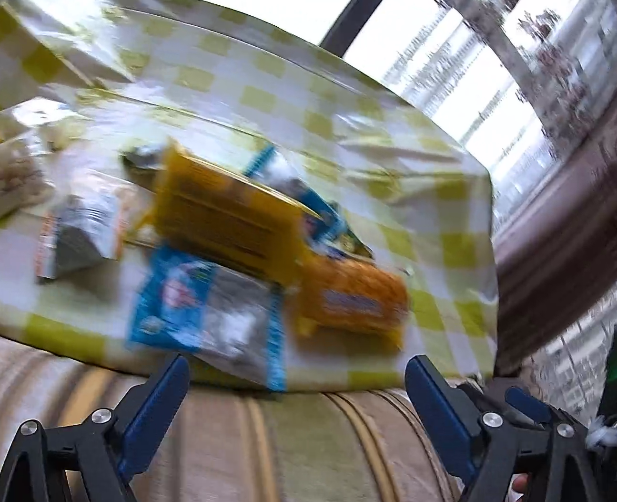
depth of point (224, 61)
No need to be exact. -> 42 centimeters
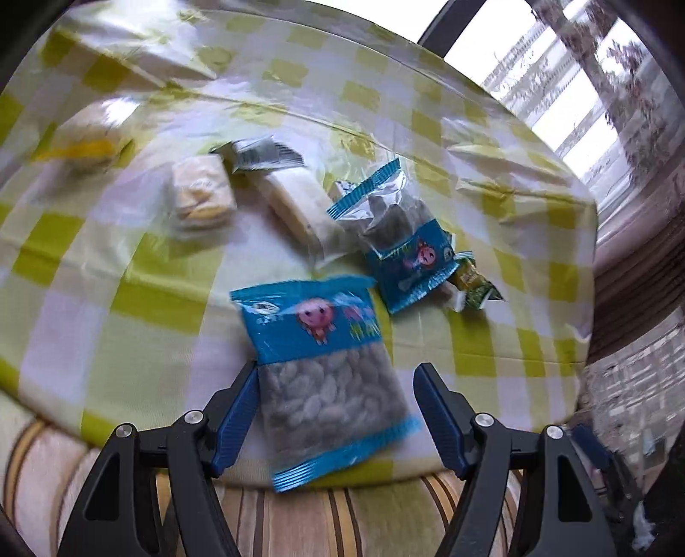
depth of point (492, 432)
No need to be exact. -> 6 centimeters
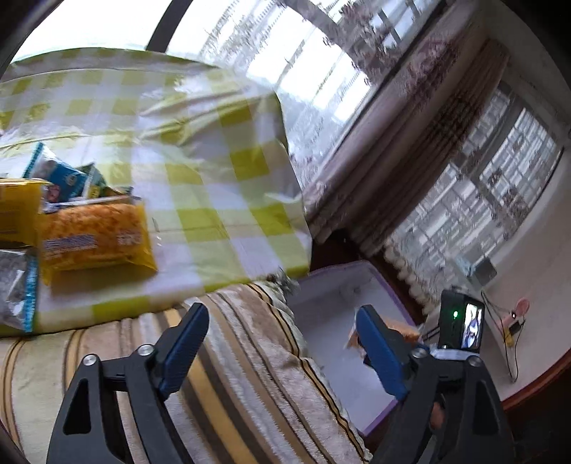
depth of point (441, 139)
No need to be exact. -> 107 centimeters
